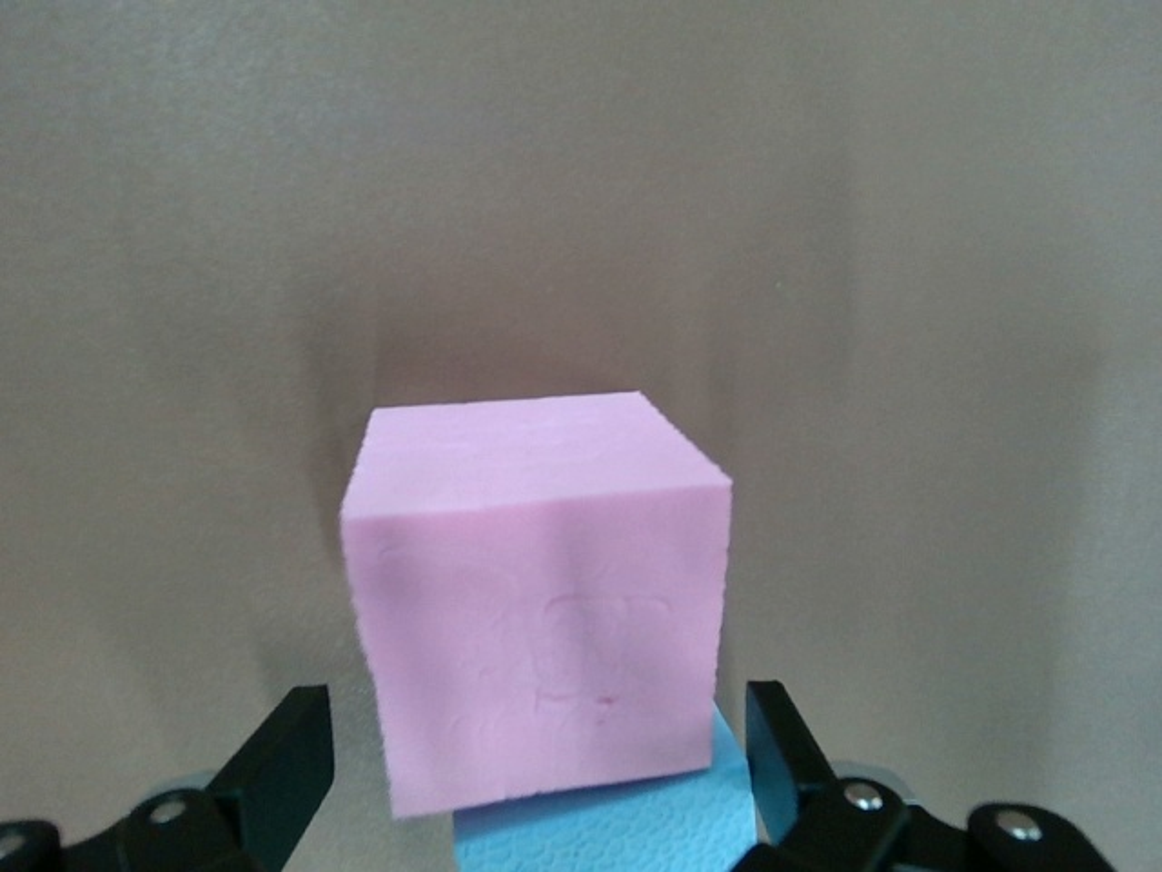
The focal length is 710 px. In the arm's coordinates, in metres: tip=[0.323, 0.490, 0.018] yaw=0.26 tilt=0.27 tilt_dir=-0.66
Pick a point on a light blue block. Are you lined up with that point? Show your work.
Light blue block: at (679, 822)
Where the gripper would land: (539, 694)
Error right in the picture ~ 0.023 m
Error up in the picture ~ -0.004 m
Picture right, in the arm's axes = (cos(yaw), sin(yaw)) = (cos(0.26), sin(0.26)) = (0.966, 0.257)
Picture up, in the arm's axes = (-sin(yaw), cos(yaw)) = (-0.257, 0.966)
Move = error right * picture right + error up * picture up = 0.023 * (0.966, 0.257) + (-0.004) * (-0.257, 0.966) = (0.023, 0.002) m
Target = tip + move = (0.323, 0.490) + (0.023, 0.002) = (0.346, 0.492) m
Distance to move = sqrt(0.023**2 + 0.002**2) = 0.023 m
Lined up (within 0.02 m)? 0.023 >= 0.02, so no
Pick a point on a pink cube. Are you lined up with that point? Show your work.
Pink cube: at (534, 544)
Where the gripper would land: (539, 694)
Error right in the picture ~ -0.003 m
Error up in the picture ~ 0.060 m
Picture right, in the arm's axes = (cos(yaw), sin(yaw)) = (cos(0.26), sin(0.26)) = (0.966, 0.257)
Picture up, in the arm's axes = (-sin(yaw), cos(yaw)) = (-0.257, 0.966)
Move = error right * picture right + error up * picture up = -0.003 * (0.966, 0.257) + 0.060 * (-0.257, 0.966) = (-0.018, 0.057) m
Target = tip + move = (0.323, 0.490) + (-0.018, 0.057) = (0.305, 0.547) m
Distance to move = sqrt((-0.018)**2 + 0.057**2) = 0.060 m
Lined up (within 0.02 m)? 0.060 >= 0.02, so no
